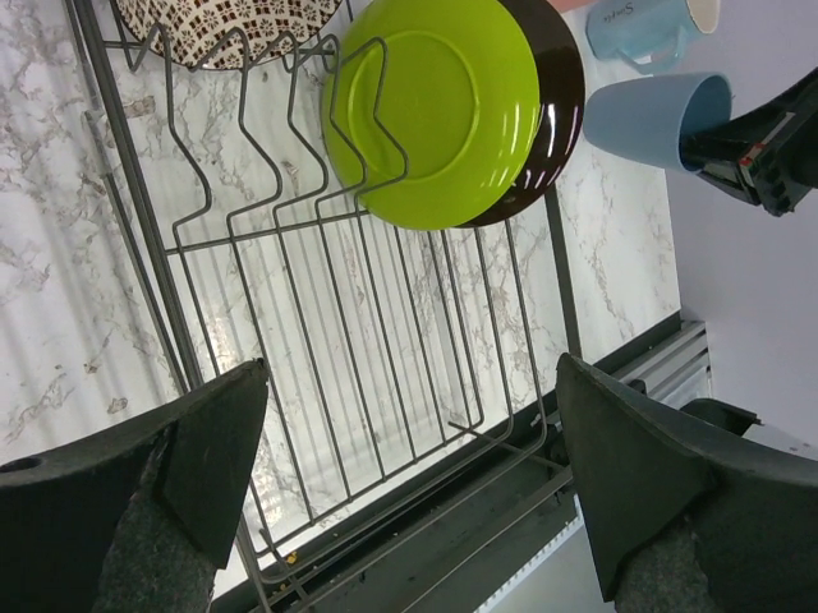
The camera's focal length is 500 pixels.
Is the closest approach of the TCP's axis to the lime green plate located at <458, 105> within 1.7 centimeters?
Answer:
no
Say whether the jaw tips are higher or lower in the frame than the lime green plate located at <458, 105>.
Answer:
lower
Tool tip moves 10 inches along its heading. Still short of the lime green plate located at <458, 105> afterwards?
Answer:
no
